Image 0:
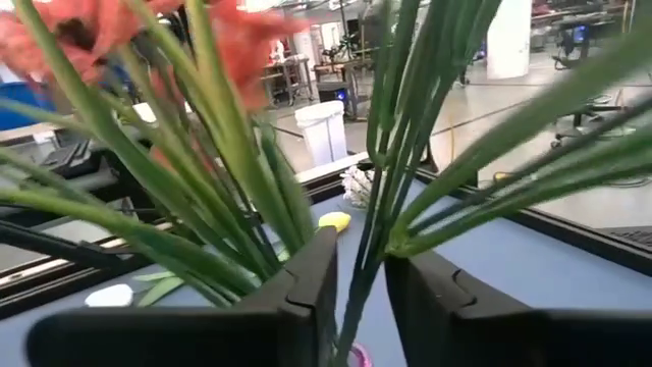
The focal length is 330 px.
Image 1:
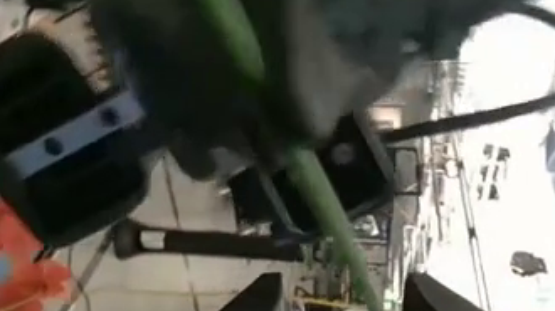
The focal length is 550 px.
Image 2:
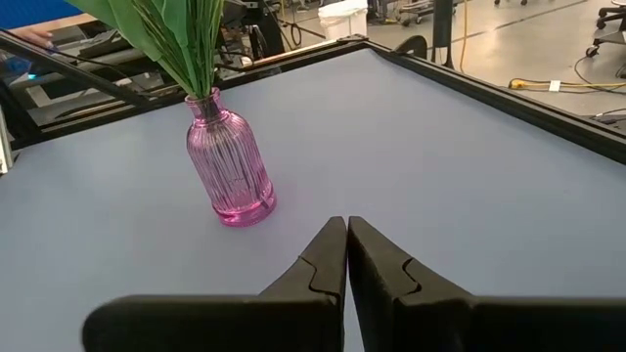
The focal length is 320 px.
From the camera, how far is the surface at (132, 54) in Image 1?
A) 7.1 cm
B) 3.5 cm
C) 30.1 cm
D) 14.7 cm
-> D
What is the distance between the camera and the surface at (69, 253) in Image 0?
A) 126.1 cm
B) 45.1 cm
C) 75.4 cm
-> B
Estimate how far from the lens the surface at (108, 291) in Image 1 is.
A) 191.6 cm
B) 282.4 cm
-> B
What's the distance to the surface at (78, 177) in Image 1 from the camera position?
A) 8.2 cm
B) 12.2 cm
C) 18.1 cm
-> C
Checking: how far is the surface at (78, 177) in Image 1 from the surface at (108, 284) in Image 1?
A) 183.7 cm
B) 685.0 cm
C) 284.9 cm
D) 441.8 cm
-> C
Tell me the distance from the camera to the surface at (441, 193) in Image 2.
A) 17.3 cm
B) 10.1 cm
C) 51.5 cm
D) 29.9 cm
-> D
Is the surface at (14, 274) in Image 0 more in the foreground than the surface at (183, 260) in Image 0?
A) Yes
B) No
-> B
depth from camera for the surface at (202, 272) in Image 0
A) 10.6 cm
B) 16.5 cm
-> A
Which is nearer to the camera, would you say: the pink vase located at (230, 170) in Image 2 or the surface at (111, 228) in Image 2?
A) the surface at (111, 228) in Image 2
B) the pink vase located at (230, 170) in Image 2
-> B
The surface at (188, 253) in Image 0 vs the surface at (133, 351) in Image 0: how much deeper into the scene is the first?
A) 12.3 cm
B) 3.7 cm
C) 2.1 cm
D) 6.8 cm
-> D
